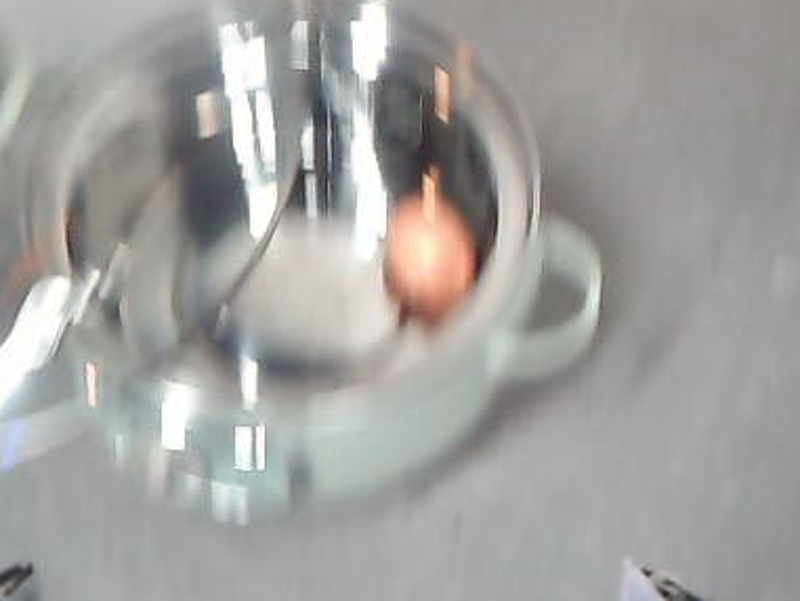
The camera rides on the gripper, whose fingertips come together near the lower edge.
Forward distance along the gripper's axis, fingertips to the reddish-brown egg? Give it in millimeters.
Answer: 370 millimeters
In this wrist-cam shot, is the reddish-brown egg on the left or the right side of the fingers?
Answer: right
